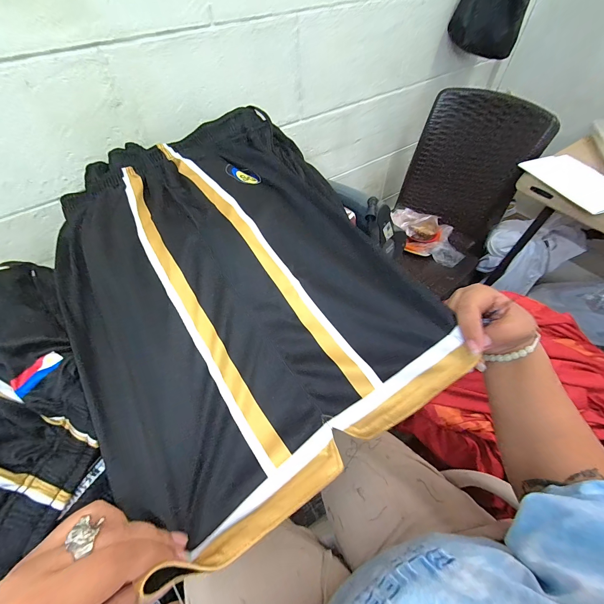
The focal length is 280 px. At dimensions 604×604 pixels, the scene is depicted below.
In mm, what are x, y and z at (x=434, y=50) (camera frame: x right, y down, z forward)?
(390, -741, 812)

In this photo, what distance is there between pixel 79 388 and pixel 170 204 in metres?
0.229

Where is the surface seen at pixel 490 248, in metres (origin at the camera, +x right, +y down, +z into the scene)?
(0.627, -0.179, 0.916)

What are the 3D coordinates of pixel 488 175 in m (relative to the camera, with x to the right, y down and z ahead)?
(0.581, -0.394, 0.858)

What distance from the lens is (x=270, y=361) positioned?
0.906ft

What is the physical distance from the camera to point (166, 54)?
50.3 cm

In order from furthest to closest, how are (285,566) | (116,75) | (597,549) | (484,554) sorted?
(116,75) → (285,566) → (484,554) → (597,549)

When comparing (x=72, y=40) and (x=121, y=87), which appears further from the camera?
(x=121, y=87)

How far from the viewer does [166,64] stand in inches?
20.13

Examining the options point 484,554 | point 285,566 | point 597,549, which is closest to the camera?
point 597,549

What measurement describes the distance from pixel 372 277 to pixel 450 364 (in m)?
0.118

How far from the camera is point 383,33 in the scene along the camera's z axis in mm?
706

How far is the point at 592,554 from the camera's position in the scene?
0.588 ft

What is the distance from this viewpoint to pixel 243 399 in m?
0.258

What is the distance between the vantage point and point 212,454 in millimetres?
235

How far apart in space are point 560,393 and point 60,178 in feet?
2.816

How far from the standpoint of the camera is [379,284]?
1.007 ft

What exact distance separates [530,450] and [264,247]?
1.207 ft

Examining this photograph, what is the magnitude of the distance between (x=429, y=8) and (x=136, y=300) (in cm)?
101.3

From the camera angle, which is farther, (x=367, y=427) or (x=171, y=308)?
(x=171, y=308)

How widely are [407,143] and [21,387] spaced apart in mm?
1133

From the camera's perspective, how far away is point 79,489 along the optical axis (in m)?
0.269

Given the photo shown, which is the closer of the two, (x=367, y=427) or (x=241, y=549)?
(x=241, y=549)
